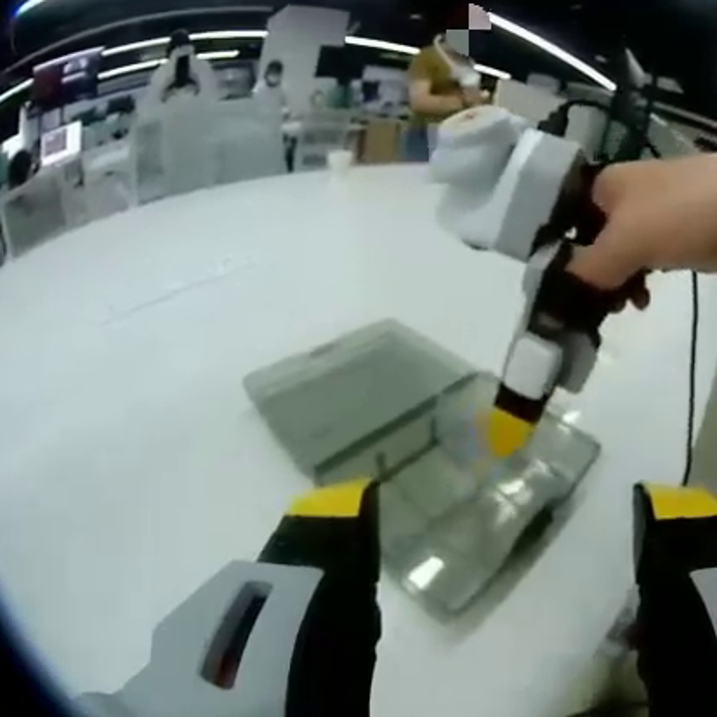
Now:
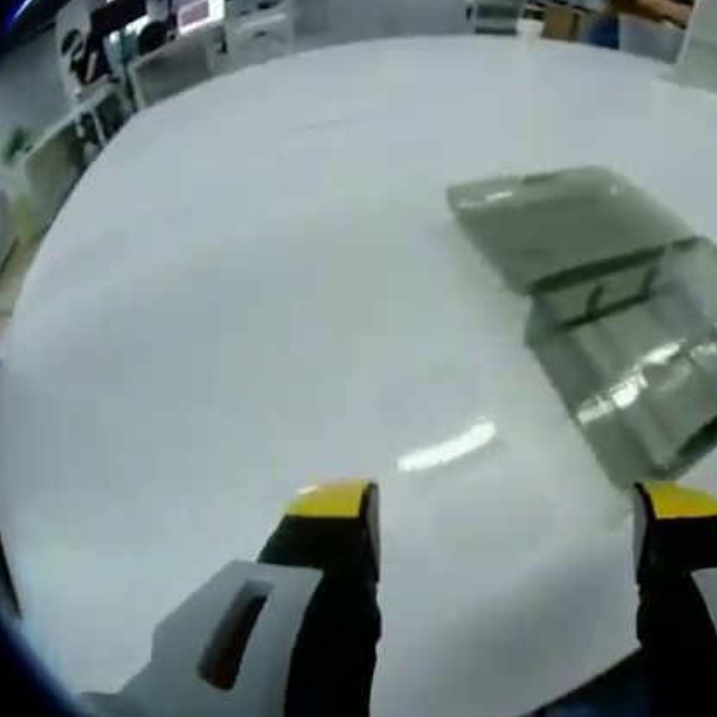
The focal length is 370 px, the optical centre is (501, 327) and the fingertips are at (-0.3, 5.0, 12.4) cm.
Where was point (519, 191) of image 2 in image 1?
[308, 366]
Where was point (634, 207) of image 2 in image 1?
[412, 359]
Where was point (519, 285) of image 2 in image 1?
[307, 467]
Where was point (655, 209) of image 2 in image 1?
[432, 355]
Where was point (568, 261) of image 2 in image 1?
[350, 434]
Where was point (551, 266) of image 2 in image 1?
[333, 443]
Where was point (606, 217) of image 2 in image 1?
[386, 376]
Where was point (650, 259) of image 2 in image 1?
[425, 411]
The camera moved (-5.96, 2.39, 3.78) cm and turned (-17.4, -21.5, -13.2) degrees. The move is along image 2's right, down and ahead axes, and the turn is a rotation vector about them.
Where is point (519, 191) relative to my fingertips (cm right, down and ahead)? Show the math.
Same point in image 1: (308, 366)
Lens distortion: too large to triangulate
Estimated depth ≈ 28.5 cm
Right of the camera ≈ 1.5 cm
Down from the camera ≈ -11.0 cm
Offset = (right, down, depth) - fingertips = (1.5, -11.0, 28.5) - (-0.3, 5.0, 12.4) = (1.8, -16.0, 16.1) cm
Between the fingers? no
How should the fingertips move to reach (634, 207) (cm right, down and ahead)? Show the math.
Same point in image 1: (412, 359)
Lens distortion: too large to triangulate
Estimated depth ≈ 29.6 cm
Right of the camera ≈ 11.6 cm
Down from the camera ≈ -10.5 cm
Offset = (right, down, depth) - fingertips = (11.6, -10.5, 29.6) - (-0.3, 5.0, 12.4) = (11.9, -15.5, 17.2) cm
Between the fingers? no
